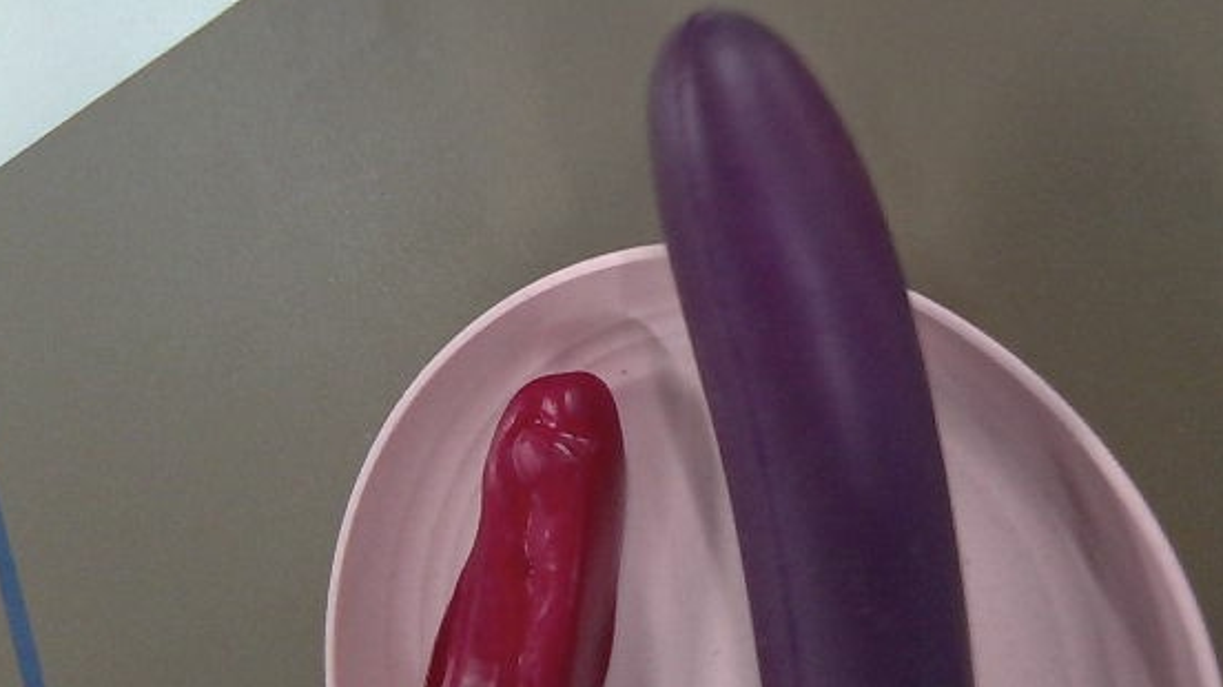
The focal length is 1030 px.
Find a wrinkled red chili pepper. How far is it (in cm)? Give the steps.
Position in the image: (521, 648)
Edges: (469, 558), (614, 588)
Span in the image = √((614 - 469)² + (588 - 558)²) = 148 px
Real span ≈ 3.4 cm
Distance from the camera = focal length · real span / span in the image = 1030 · 3.4 / 148 = 23.7 cm
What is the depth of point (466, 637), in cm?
23.4
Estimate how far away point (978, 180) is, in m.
0.225
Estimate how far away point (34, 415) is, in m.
0.344
